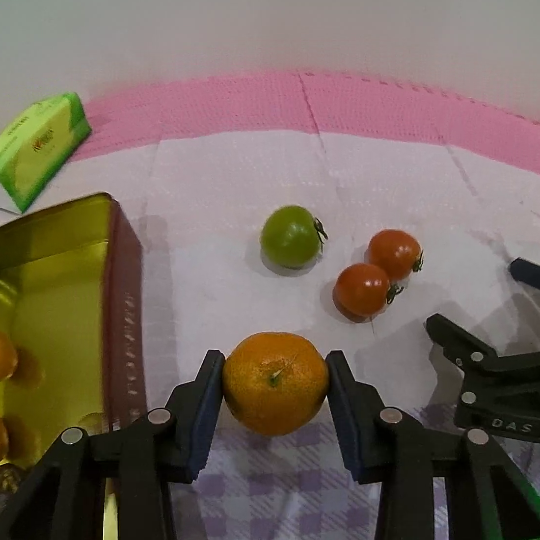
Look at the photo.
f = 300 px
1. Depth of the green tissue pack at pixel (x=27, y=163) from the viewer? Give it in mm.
208 mm.
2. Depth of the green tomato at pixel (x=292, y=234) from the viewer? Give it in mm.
174 mm.
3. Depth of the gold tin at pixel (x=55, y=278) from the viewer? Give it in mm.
188 mm.
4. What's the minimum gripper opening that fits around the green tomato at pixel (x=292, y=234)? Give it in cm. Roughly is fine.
4 cm.
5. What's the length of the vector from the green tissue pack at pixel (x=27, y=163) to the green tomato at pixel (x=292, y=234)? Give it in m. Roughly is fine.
0.27 m.
